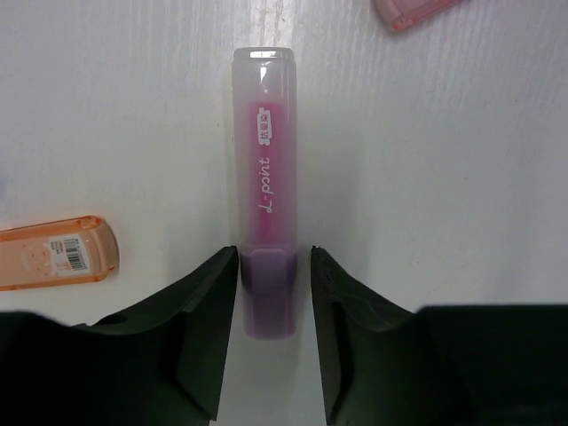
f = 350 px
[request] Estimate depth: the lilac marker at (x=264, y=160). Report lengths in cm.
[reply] 12.9 cm
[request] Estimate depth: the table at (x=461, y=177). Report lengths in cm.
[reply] 14.4 cm
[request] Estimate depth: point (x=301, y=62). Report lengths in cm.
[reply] 13.1 cm
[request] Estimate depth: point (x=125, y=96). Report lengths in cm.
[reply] 13.2 cm
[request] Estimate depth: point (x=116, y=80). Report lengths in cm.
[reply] 13.1 cm
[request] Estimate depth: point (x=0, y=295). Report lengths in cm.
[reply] 15.2 cm
